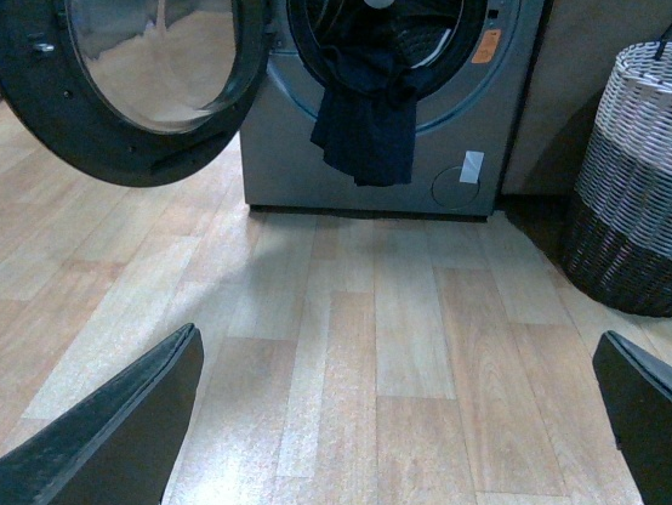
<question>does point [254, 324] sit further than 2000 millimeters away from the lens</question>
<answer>No.</answer>
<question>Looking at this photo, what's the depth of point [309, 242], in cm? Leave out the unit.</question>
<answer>111.6</answer>
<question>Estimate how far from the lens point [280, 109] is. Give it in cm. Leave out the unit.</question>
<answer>102.6</answer>
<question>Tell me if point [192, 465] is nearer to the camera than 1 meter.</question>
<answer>Yes.</answer>
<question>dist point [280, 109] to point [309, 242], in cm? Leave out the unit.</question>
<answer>29.7</answer>
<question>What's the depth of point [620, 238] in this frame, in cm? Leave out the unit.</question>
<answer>89.3</answer>
